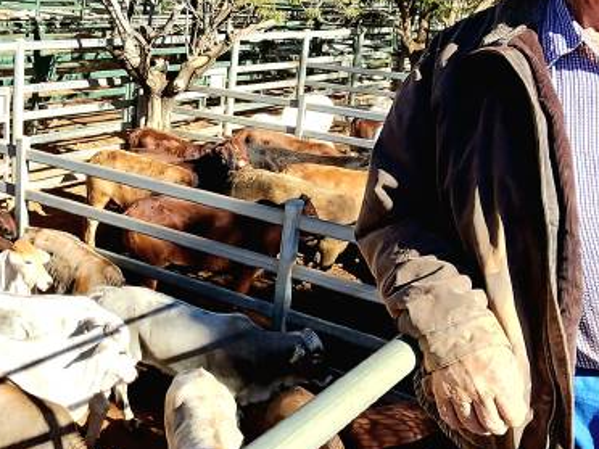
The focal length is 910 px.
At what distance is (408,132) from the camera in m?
1.97

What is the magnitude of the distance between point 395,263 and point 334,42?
20044 millimetres

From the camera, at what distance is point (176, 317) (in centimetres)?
592

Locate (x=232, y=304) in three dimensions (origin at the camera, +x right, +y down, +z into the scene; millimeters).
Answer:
(-524, 615, 6902)

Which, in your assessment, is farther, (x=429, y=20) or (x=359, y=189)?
(x=429, y=20)

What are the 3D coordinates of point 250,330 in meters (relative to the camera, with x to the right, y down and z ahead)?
(-0.33, 0.68, 5.81)

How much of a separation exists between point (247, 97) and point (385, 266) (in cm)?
931

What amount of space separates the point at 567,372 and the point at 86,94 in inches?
600

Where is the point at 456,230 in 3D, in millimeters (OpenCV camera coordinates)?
(303, 18, 1896)

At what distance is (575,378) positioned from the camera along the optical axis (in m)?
1.96

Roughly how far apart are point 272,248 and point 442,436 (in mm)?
3364

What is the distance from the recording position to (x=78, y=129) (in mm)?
14495

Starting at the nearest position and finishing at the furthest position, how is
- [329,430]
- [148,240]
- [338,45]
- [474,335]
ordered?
[329,430] < [474,335] < [148,240] < [338,45]

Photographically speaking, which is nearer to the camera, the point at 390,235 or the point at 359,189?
the point at 390,235

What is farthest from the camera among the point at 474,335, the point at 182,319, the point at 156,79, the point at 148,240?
the point at 156,79

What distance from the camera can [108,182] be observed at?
8.68 metres

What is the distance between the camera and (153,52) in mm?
12459

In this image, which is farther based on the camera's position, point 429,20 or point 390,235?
point 429,20

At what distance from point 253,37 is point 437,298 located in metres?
11.4

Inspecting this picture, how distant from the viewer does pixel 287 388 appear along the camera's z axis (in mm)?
5551

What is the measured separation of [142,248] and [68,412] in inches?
106

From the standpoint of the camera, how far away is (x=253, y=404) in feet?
18.3

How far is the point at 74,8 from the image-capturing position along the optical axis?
24755mm
